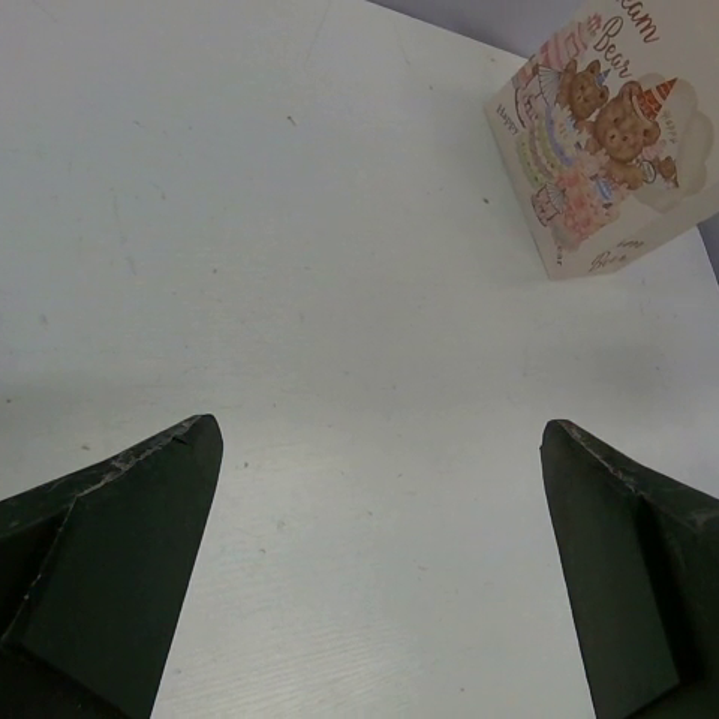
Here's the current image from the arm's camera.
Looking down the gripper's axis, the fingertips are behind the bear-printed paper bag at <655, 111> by 37.9 cm.
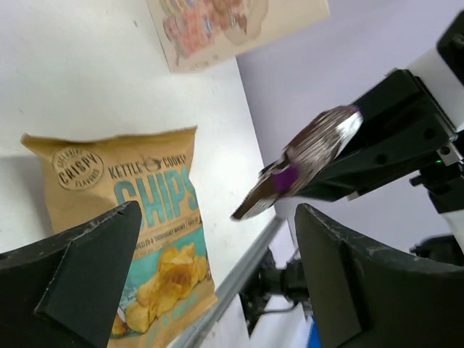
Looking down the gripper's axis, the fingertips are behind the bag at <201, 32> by 40.1 cm.
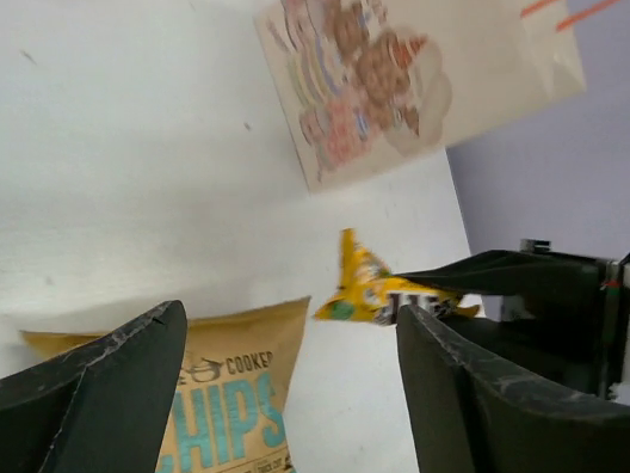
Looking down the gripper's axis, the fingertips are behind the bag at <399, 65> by 31.2 cm.
